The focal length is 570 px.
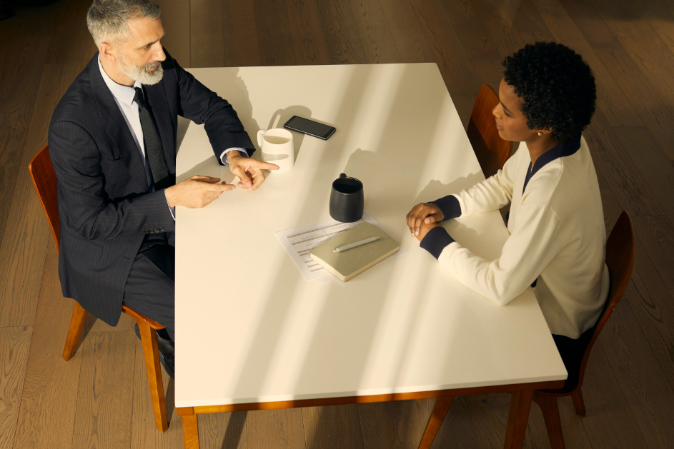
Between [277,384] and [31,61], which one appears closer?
[277,384]

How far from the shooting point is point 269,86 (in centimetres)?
212

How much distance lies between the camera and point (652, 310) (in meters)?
2.46

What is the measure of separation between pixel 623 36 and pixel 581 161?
325 cm

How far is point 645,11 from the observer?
175 inches

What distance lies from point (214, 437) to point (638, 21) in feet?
13.9

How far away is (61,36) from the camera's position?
3.85m

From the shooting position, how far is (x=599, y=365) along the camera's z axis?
225cm

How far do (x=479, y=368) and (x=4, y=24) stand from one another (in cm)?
407

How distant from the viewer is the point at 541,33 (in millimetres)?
4129

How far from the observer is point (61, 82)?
346 centimetres

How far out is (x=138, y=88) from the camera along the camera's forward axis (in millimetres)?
1822

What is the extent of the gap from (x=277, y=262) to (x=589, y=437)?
1.36 metres

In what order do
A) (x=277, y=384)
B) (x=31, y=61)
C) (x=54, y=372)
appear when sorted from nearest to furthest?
(x=277, y=384) → (x=54, y=372) → (x=31, y=61)

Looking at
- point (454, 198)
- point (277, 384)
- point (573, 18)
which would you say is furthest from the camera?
point (573, 18)

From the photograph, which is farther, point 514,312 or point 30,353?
point 30,353

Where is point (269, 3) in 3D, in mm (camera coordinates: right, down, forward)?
(-505, -1666, 4289)

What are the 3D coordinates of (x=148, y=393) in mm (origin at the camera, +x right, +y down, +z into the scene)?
(-693, 622, 2096)

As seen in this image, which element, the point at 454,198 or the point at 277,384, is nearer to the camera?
the point at 277,384

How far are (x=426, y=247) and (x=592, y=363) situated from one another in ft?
3.83

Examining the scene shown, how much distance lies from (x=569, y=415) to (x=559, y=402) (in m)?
0.05

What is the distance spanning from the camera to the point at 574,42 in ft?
13.3

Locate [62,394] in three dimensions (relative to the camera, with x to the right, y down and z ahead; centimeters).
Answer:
(-100, 62, 208)
